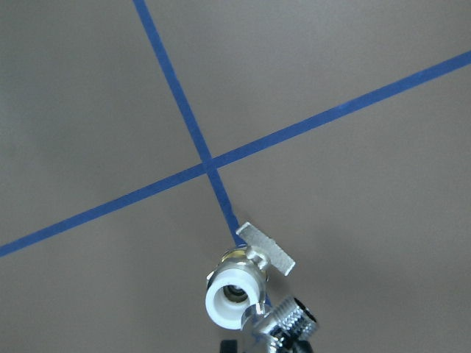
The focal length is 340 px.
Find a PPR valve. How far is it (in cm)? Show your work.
Position in the image: (236, 287)
Endpoints: (209, 314), (273, 239)
Apparent size = √((273 − 209)² + (314 − 239)²) = 99 px
Actual size ≈ 6.9 cm
Depth = focal length × actual size ÷ apparent size = 340 × 6.9 ÷ 99 = 23.7 cm
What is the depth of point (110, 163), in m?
0.32
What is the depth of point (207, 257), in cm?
30.9
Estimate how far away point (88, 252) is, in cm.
32.6
